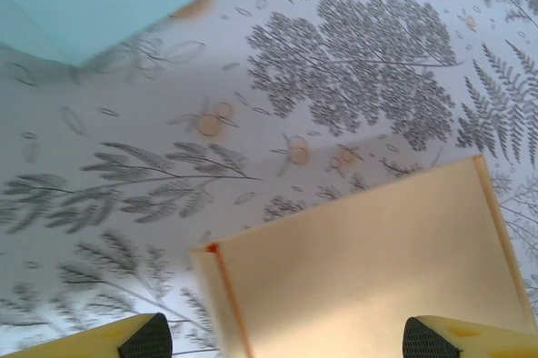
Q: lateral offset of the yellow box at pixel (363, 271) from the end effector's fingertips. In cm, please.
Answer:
right 2.6 centimetres
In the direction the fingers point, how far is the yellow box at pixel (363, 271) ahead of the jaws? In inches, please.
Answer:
about 1.9 inches
